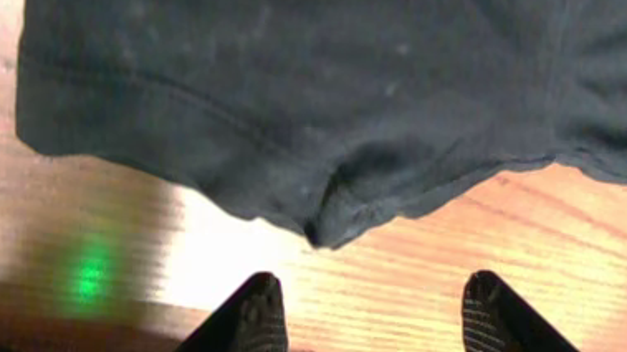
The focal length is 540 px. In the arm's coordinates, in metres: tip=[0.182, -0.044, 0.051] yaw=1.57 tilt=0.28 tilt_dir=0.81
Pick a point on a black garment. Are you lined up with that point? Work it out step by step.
Black garment: at (373, 7)
Spot straight below the gripper: (322, 88)
Gap right in the image ~ 0.014 m
Gap up in the image ~ 0.023 m
Image right, in the arm's axes = (cos(yaw), sin(yaw)) = (cos(1.57), sin(1.57)) = (0.001, 1.000)
Image up, in the arm's axes = (-sin(yaw), cos(yaw)) = (-1.000, 0.001)
Move = gap right * image right + gap up * image up = 0.014 * (0.001, 1.000) + 0.023 * (-1.000, 0.001) = (-0.023, 0.014) m
Goal = tip + move = (0.182, -0.044) + (-0.023, 0.014) = (0.159, -0.030) m
Length of the move = sqrt((-0.023)**2 + 0.014**2) = 0.027 m
Lined up (within 0.02 m)? 0.027 >= 0.02, so no
